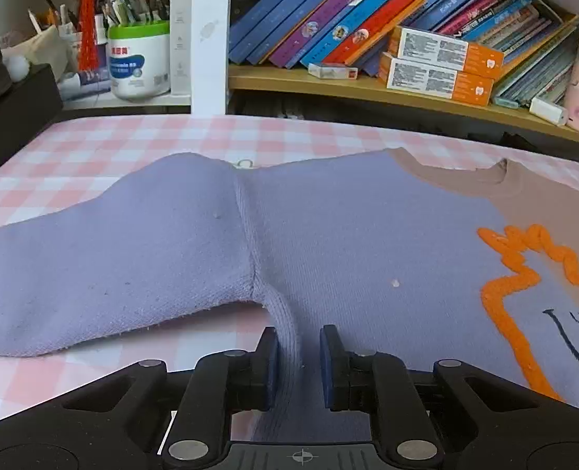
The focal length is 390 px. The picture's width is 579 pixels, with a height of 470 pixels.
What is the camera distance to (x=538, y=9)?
1.396 ft

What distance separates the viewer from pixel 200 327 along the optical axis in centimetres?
17.8

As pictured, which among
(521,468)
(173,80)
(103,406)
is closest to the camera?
(521,468)

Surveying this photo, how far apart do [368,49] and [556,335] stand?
0.42 metres

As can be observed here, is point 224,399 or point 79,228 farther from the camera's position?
point 79,228

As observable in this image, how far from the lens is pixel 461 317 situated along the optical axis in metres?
0.18

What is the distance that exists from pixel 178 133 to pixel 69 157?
11.4 cm

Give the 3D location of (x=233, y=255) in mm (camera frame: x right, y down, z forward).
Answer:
(-28, 10, 195)

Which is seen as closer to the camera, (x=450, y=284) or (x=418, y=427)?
(x=418, y=427)

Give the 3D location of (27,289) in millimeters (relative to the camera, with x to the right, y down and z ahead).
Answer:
(-134, 27, 165)

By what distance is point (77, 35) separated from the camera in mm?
485

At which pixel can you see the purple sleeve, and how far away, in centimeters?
(69, 278), 17.4 centimeters

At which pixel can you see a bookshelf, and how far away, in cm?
(356, 85), 44.0 cm

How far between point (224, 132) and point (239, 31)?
17.4cm

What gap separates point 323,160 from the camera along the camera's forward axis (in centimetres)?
31.4

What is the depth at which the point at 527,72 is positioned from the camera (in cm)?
46.9

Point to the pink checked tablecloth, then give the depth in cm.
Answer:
(84, 153), 33.1 cm

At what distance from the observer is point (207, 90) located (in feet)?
1.35

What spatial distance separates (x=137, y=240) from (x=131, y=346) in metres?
0.06

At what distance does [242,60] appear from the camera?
47.1cm
